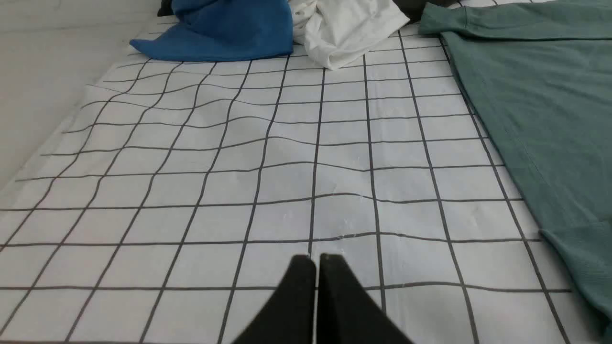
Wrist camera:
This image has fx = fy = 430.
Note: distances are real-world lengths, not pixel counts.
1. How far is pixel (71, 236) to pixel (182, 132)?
Approx. 5.7 in
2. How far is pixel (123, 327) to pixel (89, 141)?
Approx. 9.4 in
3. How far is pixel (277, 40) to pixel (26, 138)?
Approx. 12.0 in
